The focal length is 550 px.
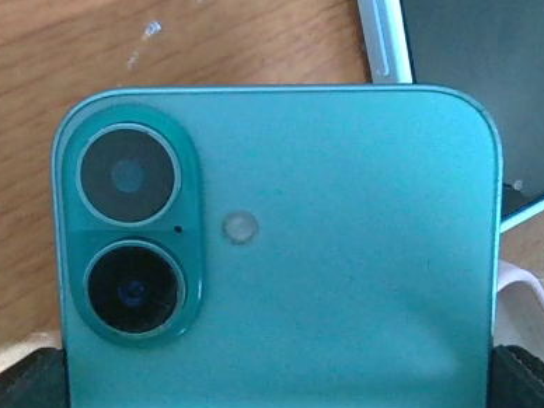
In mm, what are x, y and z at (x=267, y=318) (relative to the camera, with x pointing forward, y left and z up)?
(88, 1, -18)

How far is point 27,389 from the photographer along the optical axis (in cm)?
8.0

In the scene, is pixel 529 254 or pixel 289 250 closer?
pixel 289 250

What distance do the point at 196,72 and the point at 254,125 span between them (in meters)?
0.030

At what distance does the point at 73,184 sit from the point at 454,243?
5.9 centimetres

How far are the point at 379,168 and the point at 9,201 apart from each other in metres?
0.066

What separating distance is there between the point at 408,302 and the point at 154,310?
4.0cm

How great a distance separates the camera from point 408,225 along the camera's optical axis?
3.38 inches

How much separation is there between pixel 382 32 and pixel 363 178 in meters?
0.042

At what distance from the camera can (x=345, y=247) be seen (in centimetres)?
8.6

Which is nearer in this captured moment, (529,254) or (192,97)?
(192,97)

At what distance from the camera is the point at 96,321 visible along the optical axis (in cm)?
8.6

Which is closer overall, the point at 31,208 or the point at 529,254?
the point at 31,208

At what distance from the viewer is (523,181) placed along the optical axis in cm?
13.8

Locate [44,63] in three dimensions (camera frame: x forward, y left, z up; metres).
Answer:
(0.095, 0.040, 0.025)

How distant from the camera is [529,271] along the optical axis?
167 mm

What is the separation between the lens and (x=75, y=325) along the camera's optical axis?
0.088 meters

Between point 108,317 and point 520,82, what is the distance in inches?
4.16

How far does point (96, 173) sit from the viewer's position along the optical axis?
8.2 cm

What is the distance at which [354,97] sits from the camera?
0.084 m

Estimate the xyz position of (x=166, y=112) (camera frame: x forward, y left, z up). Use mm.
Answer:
(82, 16, 14)
